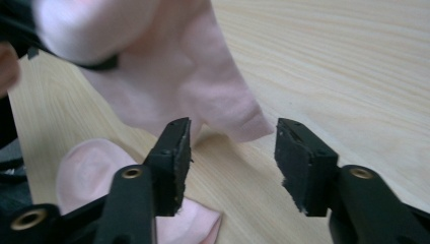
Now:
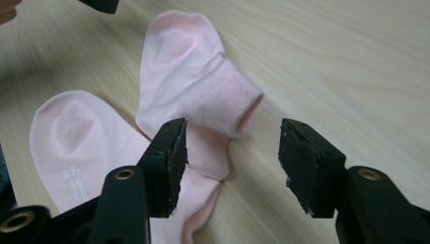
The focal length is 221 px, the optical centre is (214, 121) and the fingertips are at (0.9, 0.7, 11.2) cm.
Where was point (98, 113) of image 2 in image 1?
[114, 157]
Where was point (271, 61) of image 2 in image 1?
[261, 101]
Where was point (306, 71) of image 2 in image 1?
[292, 108]
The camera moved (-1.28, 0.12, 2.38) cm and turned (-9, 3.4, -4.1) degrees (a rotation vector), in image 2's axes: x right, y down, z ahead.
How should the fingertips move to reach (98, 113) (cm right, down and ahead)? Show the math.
Same point in image 1: (114, 157)
Lens distortion: small
Corrected for the turn = (114, 157) rotated by (9, -3.4, 4.1) degrees = (98, 115)
Shift in y = 115 - 113 = 2 px, too small to triangulate
Depth: about 18.5 cm
Right of the camera = (x - centre x) * depth / focal length = (98 - 214) * 18.5 / 221 = -9.7 cm
Down from the camera = (y - centre y) * depth / focal length = (113 - 121) * 18.5 / 221 = -0.7 cm
Offset = (right, down, depth) - fingertips = (-9.7, -0.7, 18.5) - (0.9, 0.7, 11.2) = (-10.6, -1.4, 7.3) cm
Between the fingers? no
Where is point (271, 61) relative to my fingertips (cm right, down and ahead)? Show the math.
Same point in image 1: (261, 101)
Lens distortion: small
Corrected for the turn = (261, 101) rotated by (9, -3.4, 4.1) degrees = (251, 69)
Shift in x = 251 - 271 = -20 px
Pixels from centre = 251 - 214 = 37 px
Depth = (focal length * move right - pixels from centre * move ahead) / shift = (221 * (-1.28) - 37 * 2.38) / (-20) = (-282.88 - 88.06) / (-20) = -370.94 / (-20) = 18.5 cm
Right of the camera = (x - centre x) * depth / focal length = (271 - 214) * 18.5 / 221 = 4.8 cm
Down from the camera = (y - centre y) * depth / focal length = (61 - 121) * 18.5 / 221 = -5.0 cm
Offset = (right, down, depth) - fingertips = (4.8, -5.0, 18.5) - (0.9, 0.7, 11.2) = (3.9, -5.7, 7.3) cm
Between the fingers? no
